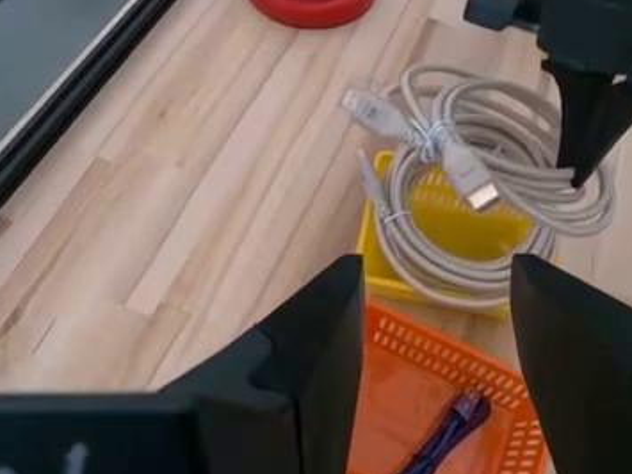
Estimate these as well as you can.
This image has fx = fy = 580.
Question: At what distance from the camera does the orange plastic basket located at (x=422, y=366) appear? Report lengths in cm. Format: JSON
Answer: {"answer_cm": 42.9}

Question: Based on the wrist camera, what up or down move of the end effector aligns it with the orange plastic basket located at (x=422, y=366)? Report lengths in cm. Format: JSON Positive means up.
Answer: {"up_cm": -21.8}

